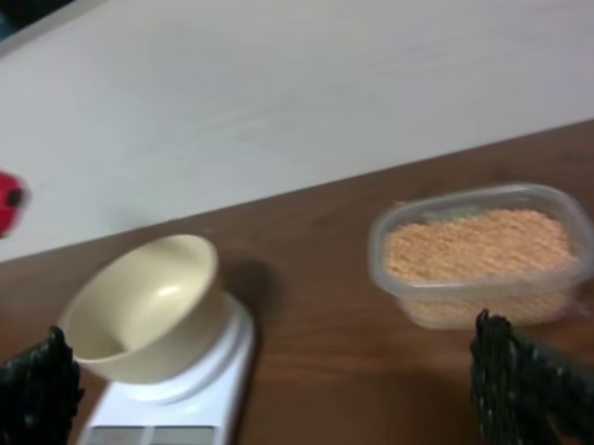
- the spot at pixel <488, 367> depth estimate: 8.9 cm.
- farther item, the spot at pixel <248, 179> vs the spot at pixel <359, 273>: The spot at pixel <248, 179>.
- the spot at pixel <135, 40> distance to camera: 54.2 cm.
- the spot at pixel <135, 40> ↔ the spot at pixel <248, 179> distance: 26.2 cm.
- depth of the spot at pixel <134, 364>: 31.7 cm.
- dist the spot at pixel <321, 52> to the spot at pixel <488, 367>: 50.6 cm.
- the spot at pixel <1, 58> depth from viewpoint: 57.9 cm.
